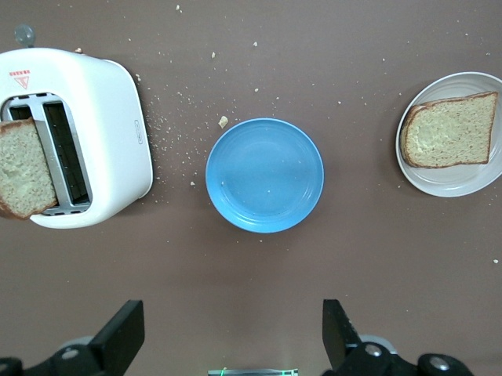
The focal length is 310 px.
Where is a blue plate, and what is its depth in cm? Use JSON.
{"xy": [265, 174], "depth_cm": 52.8}
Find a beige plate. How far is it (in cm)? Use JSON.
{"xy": [446, 183], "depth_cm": 51.8}
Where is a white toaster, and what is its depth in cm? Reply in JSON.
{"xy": [109, 125], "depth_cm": 39.1}
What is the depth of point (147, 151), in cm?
50.4
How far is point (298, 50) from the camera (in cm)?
47.5
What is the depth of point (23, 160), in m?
0.34
